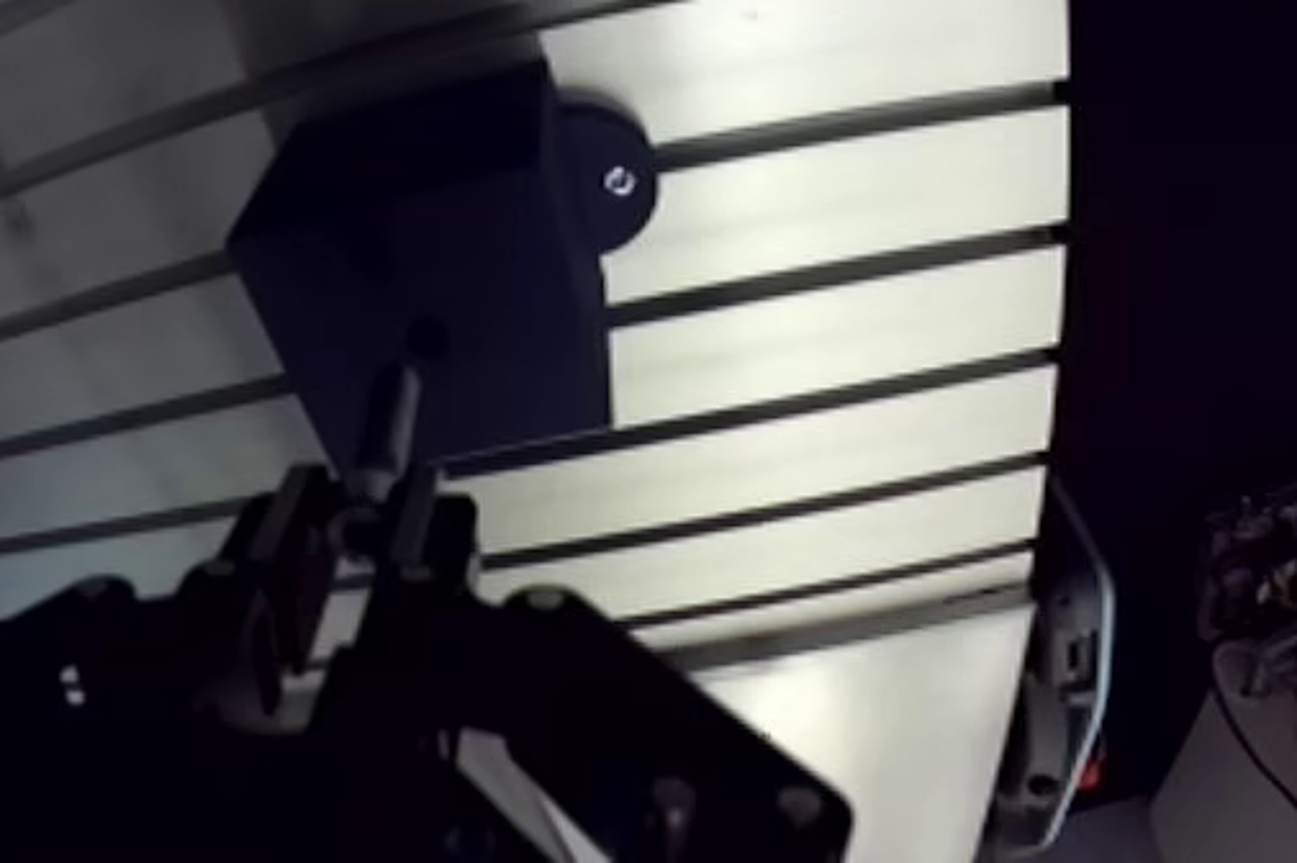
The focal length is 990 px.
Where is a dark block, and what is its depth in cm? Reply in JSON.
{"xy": [412, 250], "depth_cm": 21.4}
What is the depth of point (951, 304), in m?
0.302
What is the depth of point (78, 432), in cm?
34.6
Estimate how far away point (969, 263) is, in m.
0.293
